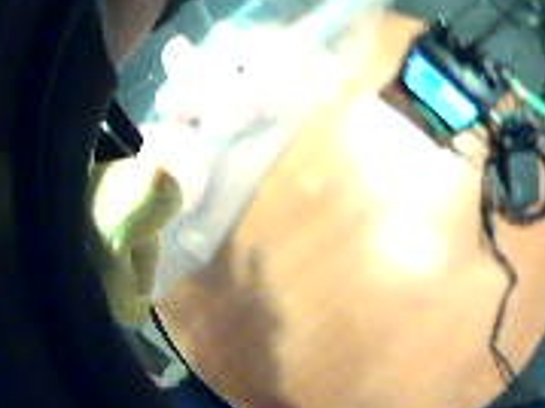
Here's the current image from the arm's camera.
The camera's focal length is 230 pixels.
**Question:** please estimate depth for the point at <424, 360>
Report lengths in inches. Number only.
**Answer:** 10.2

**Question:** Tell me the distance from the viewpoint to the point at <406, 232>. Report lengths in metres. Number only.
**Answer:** 0.277

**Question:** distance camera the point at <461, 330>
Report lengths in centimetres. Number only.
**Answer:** 24.4

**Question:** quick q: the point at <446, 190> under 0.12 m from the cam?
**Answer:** no

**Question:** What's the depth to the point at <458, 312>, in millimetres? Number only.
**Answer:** 247

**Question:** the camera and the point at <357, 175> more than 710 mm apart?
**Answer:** no

